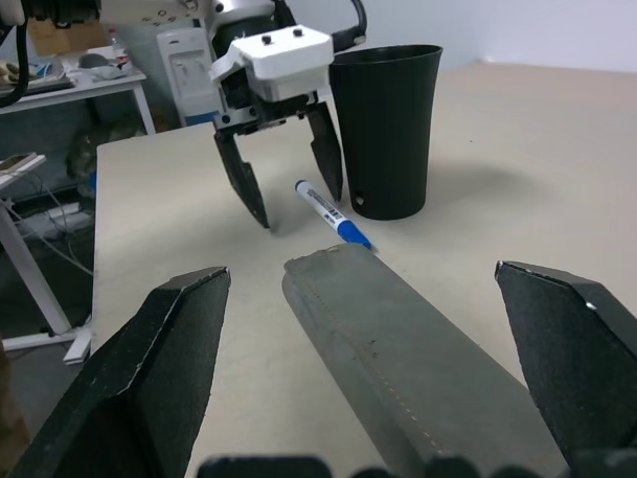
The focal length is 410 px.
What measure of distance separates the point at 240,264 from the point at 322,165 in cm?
10.6

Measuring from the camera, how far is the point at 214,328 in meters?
0.097

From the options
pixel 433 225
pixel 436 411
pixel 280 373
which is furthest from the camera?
pixel 433 225

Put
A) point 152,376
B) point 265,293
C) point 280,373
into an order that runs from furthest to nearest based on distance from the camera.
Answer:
point 265,293 → point 280,373 → point 152,376

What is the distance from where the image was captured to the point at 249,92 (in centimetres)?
26.6

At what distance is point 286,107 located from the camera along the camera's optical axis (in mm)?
268

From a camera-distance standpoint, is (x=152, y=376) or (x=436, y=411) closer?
(x=152, y=376)

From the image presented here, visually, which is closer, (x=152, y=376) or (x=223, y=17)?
(x=152, y=376)

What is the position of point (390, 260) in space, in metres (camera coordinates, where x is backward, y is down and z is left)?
(-0.254, 0.014, -0.044)

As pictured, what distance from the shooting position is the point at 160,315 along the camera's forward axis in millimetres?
70

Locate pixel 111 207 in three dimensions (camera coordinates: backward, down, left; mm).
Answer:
(-371, -29, 189)

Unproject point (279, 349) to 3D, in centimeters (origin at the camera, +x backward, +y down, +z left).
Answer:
(-19.9, 5.3, 1.9)

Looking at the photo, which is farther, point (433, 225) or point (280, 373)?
point (433, 225)

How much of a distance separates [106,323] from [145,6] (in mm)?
201

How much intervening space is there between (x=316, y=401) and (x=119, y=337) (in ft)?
0.395

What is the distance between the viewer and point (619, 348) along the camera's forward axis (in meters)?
0.064

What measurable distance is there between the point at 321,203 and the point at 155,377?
254mm

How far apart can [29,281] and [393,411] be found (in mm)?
1299

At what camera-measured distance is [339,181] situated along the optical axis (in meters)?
0.322

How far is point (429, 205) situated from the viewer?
313mm

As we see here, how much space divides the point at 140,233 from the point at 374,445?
0.811 feet

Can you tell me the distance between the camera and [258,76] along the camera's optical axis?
0.695 feet

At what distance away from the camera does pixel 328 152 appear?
31.4 cm
